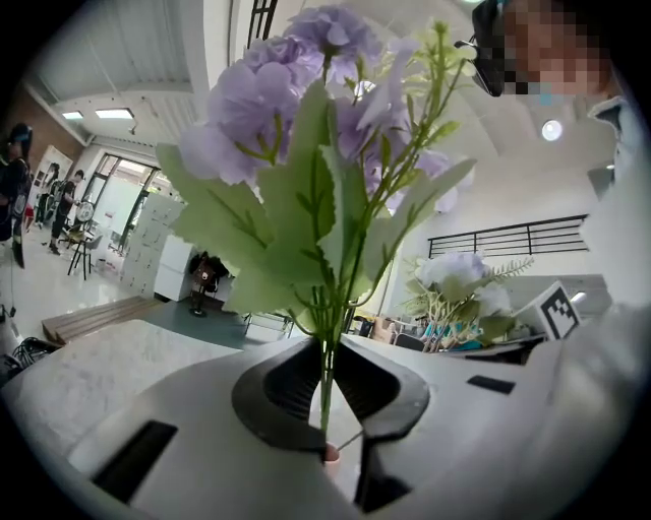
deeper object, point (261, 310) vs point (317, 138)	Point (261, 310)
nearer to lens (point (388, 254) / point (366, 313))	Point (388, 254)
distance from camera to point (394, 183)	75 mm
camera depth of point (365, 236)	79 mm
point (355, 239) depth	79 mm
